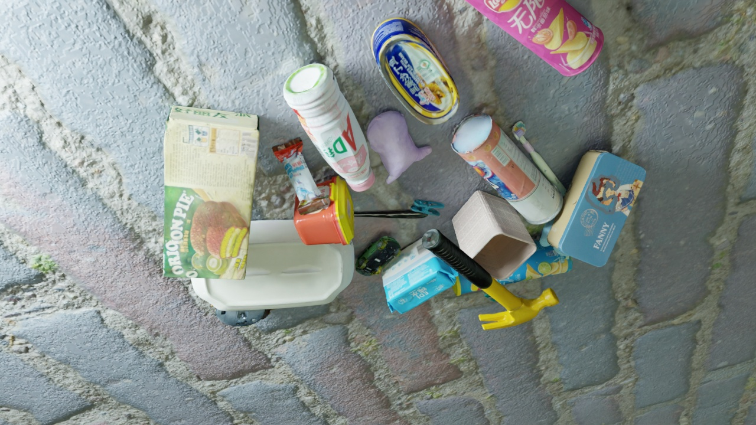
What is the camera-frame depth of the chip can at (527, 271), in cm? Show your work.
Opposite edges: (452, 286), (572, 260)
Real size parallel to the image plane ≈ 22.2 cm
Size in the image = √((572 - 452)² + (286 - 260)²) = 123 px
Focal length ≈ 540 px
Distance = focal length × real size / size in the image = 540 × 22.2 / 123 = 97.5 cm
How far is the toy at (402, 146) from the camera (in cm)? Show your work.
Opposite edges: (372, 118), (410, 166)
Real size parallel to the image plane ≈ 8.6 cm
Size in the image = √((410 - 372)² + (166 - 118)²) = 61 px
Distance = focal length × real size / size in the image = 540 × 8.6 / 61 = 76.1 cm
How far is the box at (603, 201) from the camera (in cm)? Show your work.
Opposite edges: (618, 156), (573, 257)
Real size parallel to the image plane ≈ 17.4 cm
Size in the image = √((618 - 573)² + (257 - 156)²) = 111 px
Distance = focal length × real size / size in the image = 540 × 17.4 / 111 = 84.6 cm
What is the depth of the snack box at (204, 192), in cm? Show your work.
Opposite edges: (212, 109), (204, 278)
Real size parallel to the image plane ≈ 23.2 cm
Size in the image = √((212 - 204)² + (278 - 109)²) = 169 px
Distance = focal length × real size / size in the image = 540 × 23.2 / 169 = 74.1 cm
